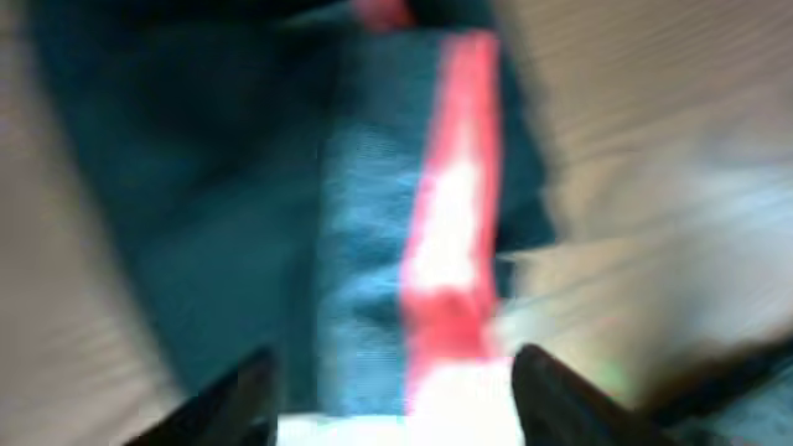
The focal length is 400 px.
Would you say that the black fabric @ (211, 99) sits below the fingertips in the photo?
no
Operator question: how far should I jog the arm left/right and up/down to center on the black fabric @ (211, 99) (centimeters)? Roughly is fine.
8 centimeters to the left, then 4 centimeters up
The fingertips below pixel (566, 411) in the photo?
no
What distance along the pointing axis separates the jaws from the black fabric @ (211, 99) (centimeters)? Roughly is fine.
around 11 centimeters
